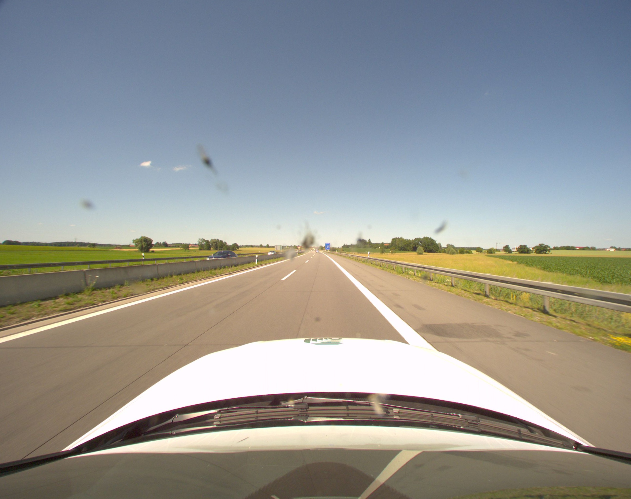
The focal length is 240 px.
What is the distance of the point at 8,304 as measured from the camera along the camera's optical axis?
236 inches

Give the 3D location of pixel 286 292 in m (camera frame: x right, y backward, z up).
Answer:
(-1.23, -8.62, -1.59)

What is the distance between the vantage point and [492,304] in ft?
20.9

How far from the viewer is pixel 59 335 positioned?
4437mm

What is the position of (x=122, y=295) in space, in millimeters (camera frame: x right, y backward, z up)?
(-6829, -8145, -1602)

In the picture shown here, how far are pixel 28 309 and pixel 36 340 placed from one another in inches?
106

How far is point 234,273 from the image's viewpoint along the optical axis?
17477 millimetres

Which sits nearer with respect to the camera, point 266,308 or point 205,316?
point 205,316

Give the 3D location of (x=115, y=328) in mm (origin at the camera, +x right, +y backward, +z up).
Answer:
(-4141, -4769, -1592)

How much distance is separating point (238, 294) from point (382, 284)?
5.86m

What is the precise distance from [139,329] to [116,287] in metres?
5.86

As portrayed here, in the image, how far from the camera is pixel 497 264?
5652 centimetres

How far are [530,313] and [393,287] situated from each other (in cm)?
450

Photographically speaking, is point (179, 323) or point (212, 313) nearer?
point (179, 323)

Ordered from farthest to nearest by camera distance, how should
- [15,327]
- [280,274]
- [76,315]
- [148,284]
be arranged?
[280,274] → [148,284] → [76,315] → [15,327]

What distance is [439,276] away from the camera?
38.0ft

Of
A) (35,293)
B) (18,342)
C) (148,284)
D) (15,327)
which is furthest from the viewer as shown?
(148,284)

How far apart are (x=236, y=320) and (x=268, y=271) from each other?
12352 mm

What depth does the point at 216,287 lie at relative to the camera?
10.2 metres

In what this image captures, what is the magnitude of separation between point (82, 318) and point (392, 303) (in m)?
7.77

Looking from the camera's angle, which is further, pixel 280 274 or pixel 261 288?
pixel 280 274

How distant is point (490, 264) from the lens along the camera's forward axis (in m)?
58.3

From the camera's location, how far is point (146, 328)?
4745 mm
